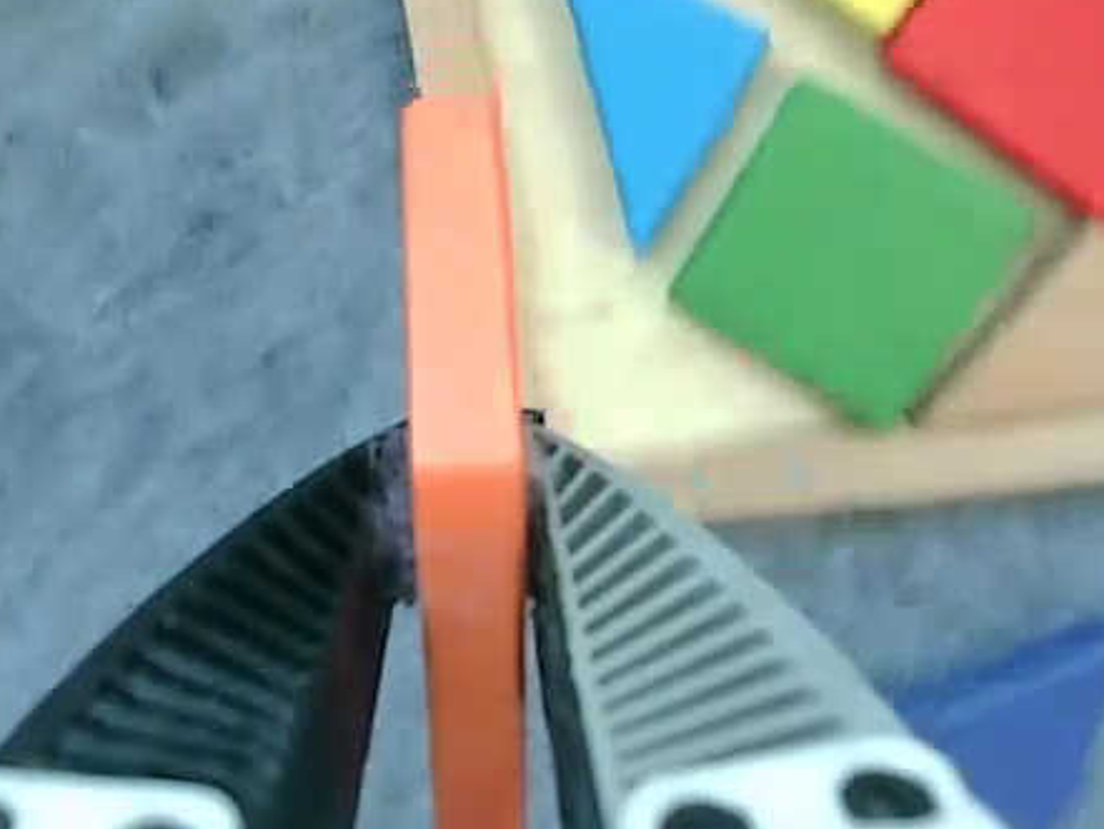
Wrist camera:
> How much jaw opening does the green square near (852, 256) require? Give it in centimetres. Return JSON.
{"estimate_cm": 3.7}
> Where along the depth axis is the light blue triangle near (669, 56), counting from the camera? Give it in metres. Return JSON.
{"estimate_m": 0.155}
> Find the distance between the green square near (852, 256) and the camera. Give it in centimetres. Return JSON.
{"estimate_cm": 15.3}
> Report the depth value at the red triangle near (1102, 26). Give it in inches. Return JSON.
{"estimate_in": 5.7}
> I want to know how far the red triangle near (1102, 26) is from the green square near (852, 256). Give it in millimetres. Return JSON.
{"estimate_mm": 42}
